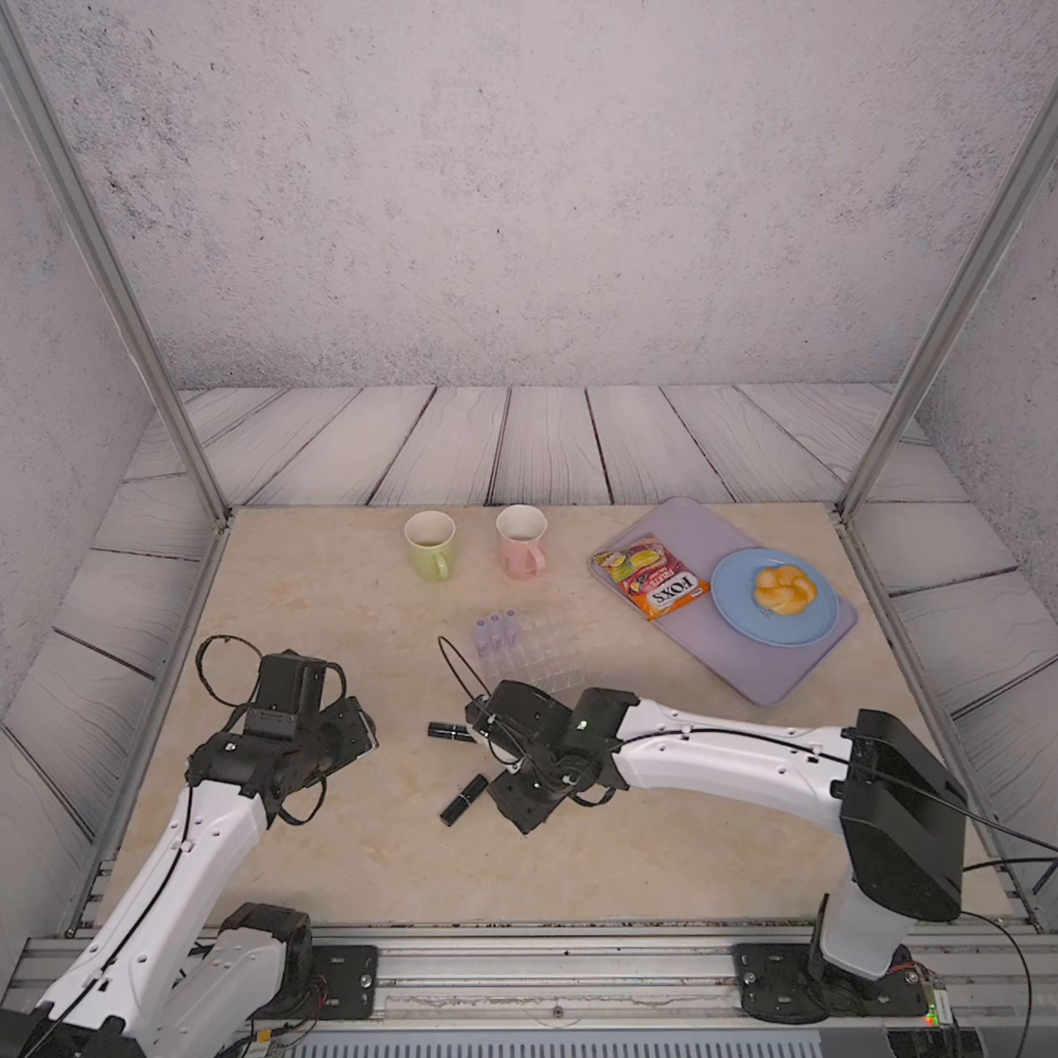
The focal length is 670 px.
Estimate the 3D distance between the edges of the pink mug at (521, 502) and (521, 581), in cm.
12.8
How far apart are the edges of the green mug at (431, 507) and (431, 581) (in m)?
0.125
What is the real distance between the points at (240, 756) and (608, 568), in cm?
69.4
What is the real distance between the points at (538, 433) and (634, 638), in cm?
38.4
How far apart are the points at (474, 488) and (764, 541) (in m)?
0.532
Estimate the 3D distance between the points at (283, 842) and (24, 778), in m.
0.304
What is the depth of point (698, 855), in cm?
83.7
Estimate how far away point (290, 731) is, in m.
0.620
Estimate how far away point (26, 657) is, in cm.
76.7
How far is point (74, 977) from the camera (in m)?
0.419
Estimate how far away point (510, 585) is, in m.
1.125
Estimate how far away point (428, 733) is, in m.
0.938
